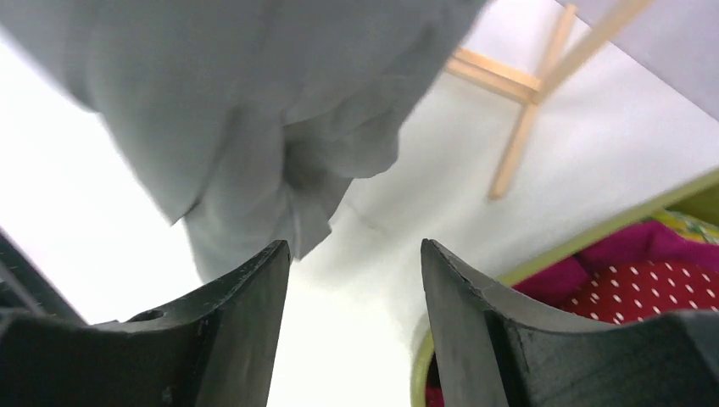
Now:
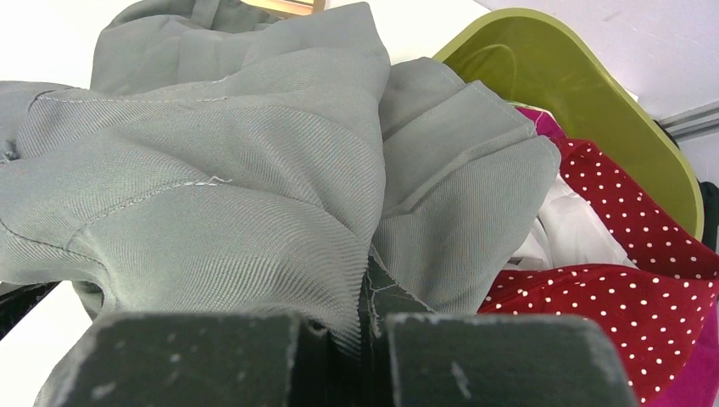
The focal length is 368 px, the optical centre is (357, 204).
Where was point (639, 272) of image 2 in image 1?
out of view
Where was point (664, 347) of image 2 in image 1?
out of view
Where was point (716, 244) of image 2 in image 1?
out of view
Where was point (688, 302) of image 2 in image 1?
out of view
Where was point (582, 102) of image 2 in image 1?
out of view
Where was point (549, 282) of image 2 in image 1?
out of view
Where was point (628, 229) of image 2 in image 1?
out of view
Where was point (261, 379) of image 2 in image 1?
on the gripper
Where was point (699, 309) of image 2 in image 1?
out of view
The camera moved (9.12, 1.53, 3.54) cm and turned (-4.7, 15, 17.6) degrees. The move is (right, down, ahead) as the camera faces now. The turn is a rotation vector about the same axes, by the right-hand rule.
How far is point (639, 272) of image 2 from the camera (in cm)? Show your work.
In image 1: out of view, so can't triangulate
Estimated depth: about 21.8 cm
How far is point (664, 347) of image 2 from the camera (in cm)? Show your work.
In image 1: out of view, so can't triangulate
Estimated depth: about 23.6 cm
